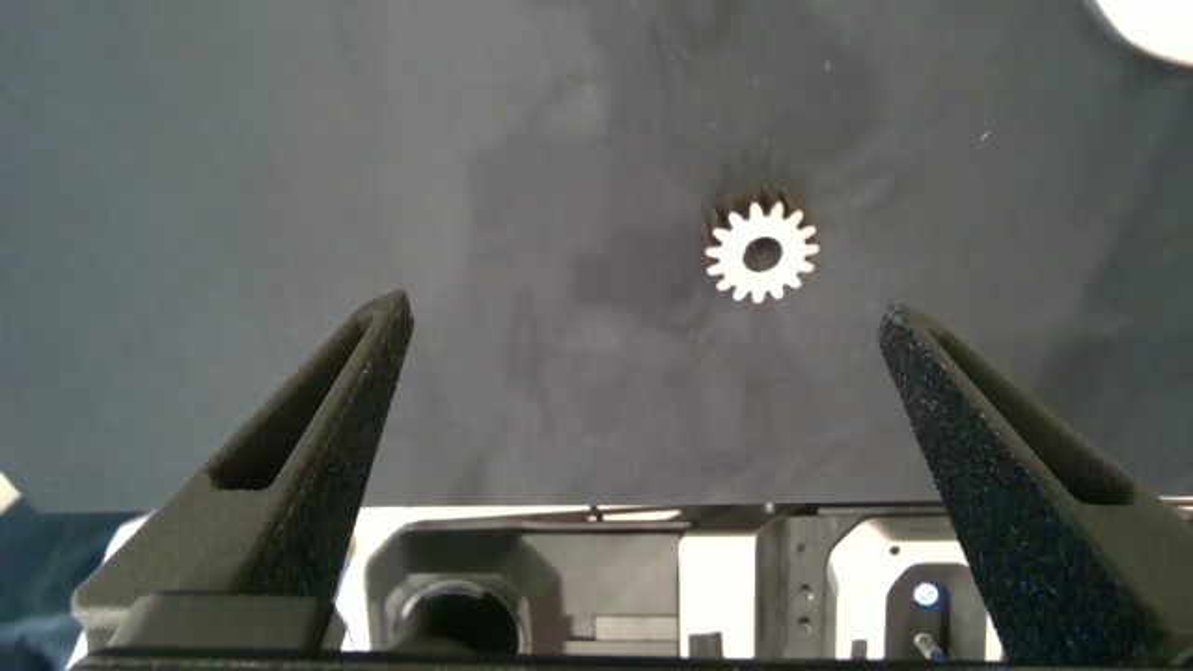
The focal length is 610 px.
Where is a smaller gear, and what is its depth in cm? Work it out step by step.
Position in the image: (765, 250)
Edges: (712, 256), (809, 239)
Size in pixels = sqrt((809 - 712)**2 + (256 - 239)**2) = 98 px
True size ~ 3.6 cm
Depth = focal length * true size / size in pixels = 610 * 3.6 / 98 = 22.4 cm
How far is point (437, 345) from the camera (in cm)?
29.0
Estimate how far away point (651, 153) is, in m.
0.234
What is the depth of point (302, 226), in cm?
25.7
